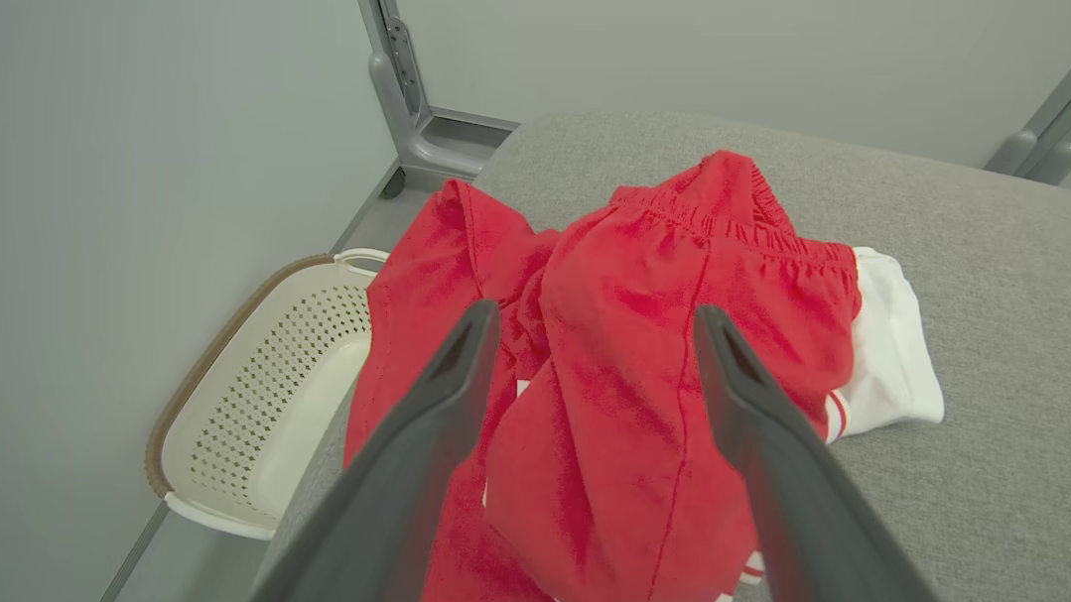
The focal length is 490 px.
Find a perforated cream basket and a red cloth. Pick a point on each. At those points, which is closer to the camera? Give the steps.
Perforated cream basket: pixel (252, 407), depth ≈ 53.1 cm
Red cloth: pixel (609, 531), depth ≈ 13.6 cm
Compare the depths: 13.6 < 53.1
Closer: red cloth
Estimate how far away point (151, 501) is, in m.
0.468
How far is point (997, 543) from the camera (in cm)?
21.8
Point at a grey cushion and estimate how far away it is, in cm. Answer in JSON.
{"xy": [1042, 499], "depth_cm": 22.8}
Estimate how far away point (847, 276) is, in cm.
24.4
